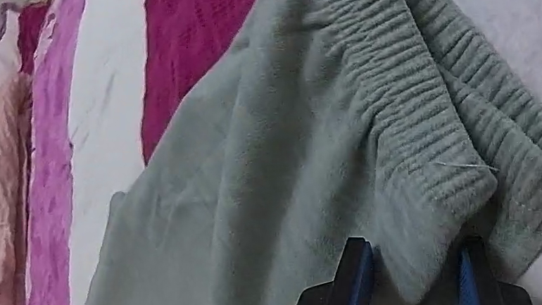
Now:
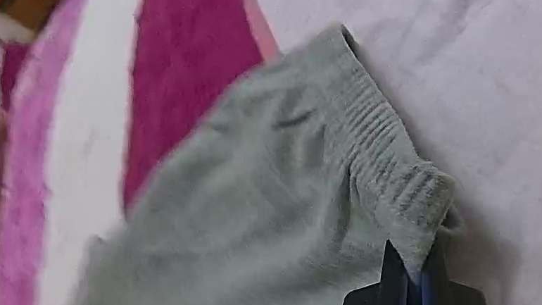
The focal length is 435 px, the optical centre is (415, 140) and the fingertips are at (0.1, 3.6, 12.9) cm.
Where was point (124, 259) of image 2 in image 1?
[147, 213]
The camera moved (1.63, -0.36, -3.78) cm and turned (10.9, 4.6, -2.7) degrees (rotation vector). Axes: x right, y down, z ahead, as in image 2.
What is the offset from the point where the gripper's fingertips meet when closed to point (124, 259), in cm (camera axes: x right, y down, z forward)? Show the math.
Same point in image 1: (147, 213)
Lens distortion: too large to triangulate
Depth ≈ 22.9 cm
Right of the camera ≈ -18.9 cm
Down from the camera ≈ 7.7 cm
Offset = (right, down, depth) - fingertips = (-18.9, 7.7, 22.9) - (0.1, 3.6, 12.9) = (-19.0, 4.1, 10.0) cm
Would the fingertips close on that exact spot? no
